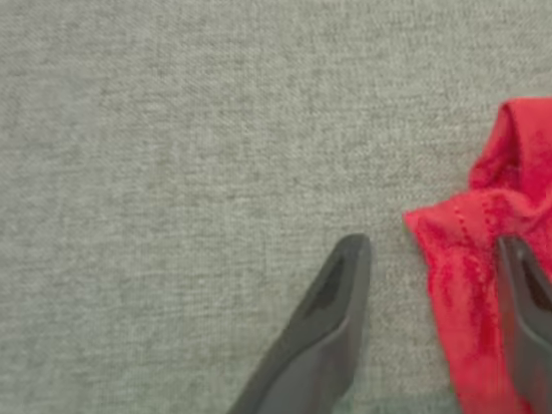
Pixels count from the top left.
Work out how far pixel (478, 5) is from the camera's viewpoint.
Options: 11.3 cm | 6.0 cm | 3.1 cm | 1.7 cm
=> 11.3 cm
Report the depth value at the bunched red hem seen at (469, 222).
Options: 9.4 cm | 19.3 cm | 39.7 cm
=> 9.4 cm
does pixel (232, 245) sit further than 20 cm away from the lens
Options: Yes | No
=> No
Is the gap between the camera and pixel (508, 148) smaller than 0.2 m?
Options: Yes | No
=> Yes
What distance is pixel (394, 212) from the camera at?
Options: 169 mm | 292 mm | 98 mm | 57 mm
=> 98 mm
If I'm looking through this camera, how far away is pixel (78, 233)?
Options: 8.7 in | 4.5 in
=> 4.5 in
